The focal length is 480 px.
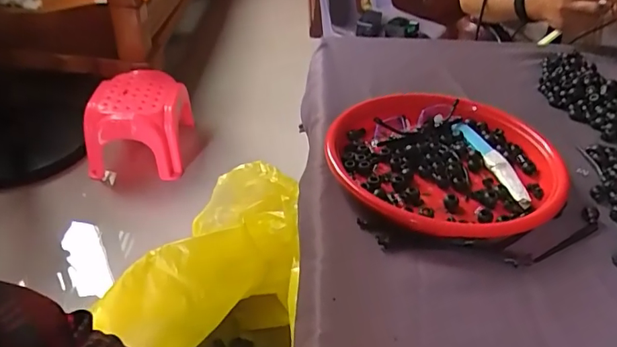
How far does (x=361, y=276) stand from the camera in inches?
16.68

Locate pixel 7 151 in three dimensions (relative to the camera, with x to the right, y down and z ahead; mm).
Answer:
(-781, -57, 1249)

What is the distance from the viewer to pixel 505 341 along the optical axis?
37.8cm

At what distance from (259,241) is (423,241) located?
231mm

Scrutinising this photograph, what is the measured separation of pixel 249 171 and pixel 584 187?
42.4cm

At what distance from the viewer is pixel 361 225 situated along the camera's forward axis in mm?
480

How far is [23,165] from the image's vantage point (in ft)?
4.124

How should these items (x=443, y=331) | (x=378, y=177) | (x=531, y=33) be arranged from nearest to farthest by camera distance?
(x=443, y=331)
(x=378, y=177)
(x=531, y=33)

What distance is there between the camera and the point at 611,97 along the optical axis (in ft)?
2.295

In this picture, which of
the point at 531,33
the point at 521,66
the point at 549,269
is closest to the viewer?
the point at 549,269

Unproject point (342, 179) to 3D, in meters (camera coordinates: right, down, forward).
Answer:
(0.037, 0.006, 0.531)

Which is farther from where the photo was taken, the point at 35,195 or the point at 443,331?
the point at 35,195

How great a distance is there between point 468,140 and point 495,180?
0.264 feet

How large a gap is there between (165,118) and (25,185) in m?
0.402

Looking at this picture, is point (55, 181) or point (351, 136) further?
point (55, 181)

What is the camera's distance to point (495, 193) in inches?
20.42

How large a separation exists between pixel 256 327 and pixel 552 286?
47.7 centimetres

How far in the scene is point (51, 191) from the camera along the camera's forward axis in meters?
1.302

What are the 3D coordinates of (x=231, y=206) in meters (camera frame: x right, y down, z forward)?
(-0.111, 0.047, 0.693)

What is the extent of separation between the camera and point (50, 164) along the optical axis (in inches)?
49.96

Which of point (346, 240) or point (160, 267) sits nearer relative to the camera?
point (346, 240)

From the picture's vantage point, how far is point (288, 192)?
2.063 feet

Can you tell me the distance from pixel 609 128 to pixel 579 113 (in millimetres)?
51
